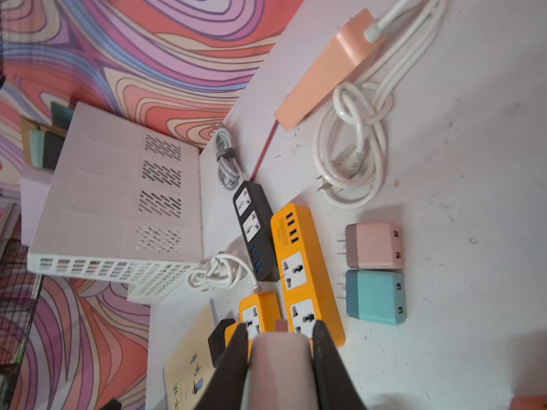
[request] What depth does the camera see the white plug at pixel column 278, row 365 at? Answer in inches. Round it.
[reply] About 3 inches
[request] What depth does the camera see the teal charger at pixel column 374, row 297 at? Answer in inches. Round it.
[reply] About 8 inches
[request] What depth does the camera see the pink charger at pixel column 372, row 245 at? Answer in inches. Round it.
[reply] About 9 inches
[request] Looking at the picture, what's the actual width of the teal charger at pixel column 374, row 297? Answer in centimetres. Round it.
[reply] About 5 centimetres
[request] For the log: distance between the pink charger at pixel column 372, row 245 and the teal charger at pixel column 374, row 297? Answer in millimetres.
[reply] About 44 millimetres
